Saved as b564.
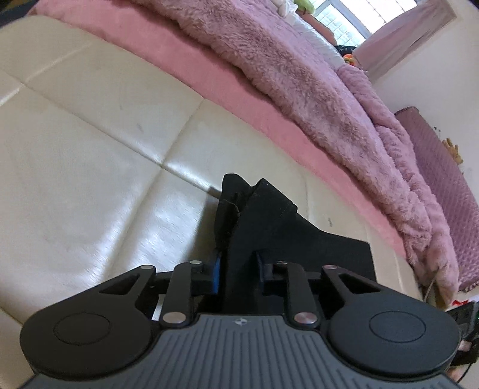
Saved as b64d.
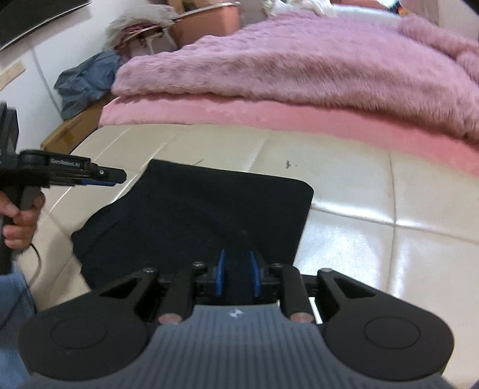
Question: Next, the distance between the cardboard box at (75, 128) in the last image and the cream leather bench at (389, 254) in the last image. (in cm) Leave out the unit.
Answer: 148.5

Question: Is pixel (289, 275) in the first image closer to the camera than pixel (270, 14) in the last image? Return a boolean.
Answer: True

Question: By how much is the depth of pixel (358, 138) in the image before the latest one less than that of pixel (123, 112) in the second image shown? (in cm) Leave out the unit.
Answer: 17.9

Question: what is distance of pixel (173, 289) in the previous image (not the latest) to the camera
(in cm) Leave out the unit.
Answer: 7.7

